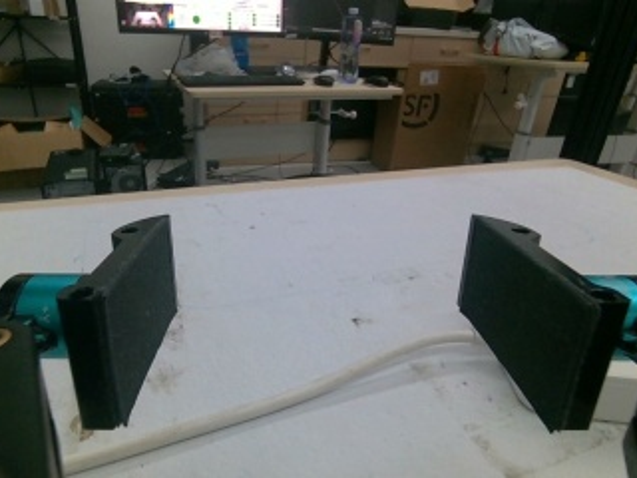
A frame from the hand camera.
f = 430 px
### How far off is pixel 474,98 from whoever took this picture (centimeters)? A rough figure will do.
Roughly 277 cm from the viewpoint.

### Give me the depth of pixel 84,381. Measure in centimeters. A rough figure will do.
Roughly 7 cm from the viewpoint.

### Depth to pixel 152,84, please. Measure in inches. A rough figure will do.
Close to 100 in.

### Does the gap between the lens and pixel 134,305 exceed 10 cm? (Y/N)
N.

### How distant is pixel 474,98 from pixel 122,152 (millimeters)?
That's roughly 2137 mm.

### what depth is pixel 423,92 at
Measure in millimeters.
About 2621 mm.

